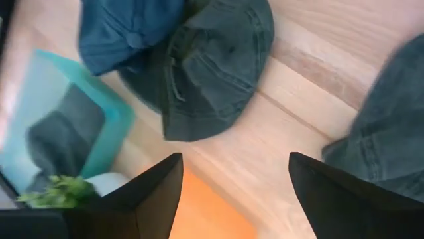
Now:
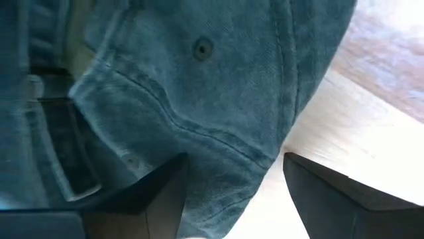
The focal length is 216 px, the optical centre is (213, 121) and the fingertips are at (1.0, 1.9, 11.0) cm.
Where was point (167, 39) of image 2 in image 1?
[220, 48]
